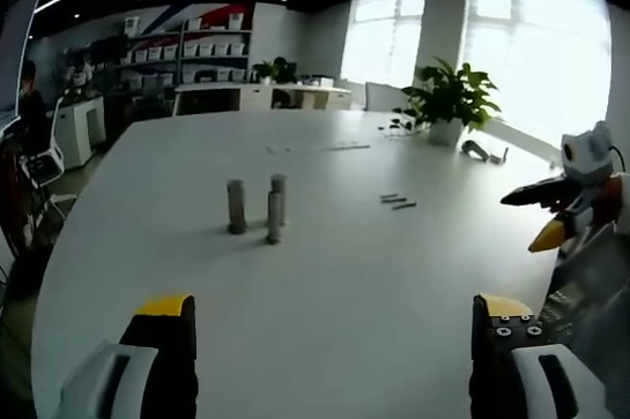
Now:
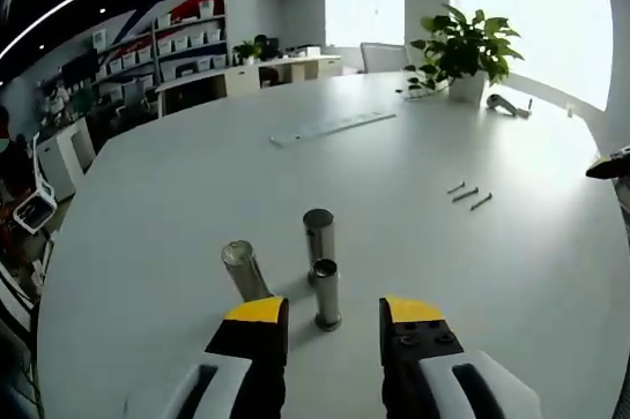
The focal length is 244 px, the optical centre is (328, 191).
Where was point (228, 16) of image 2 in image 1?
[254, 33]
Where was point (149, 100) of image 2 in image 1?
[166, 97]
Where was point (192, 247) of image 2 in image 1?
[201, 197]
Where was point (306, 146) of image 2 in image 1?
[292, 158]
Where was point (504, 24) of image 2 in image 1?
[485, 78]
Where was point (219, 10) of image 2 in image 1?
[246, 25]
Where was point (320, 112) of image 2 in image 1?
[310, 135]
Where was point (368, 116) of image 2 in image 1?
[346, 143]
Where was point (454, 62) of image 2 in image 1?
[432, 109]
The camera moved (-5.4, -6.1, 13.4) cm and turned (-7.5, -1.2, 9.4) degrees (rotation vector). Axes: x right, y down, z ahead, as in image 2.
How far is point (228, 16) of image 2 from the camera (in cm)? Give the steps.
In image 1: (254, 33)
Lens distortion: too large to triangulate
Depth by eye ≈ 363.1 cm
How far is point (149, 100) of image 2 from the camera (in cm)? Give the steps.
In image 1: (166, 97)
Lens distortion: too large to triangulate
Depth by eye ≈ 347.5 cm
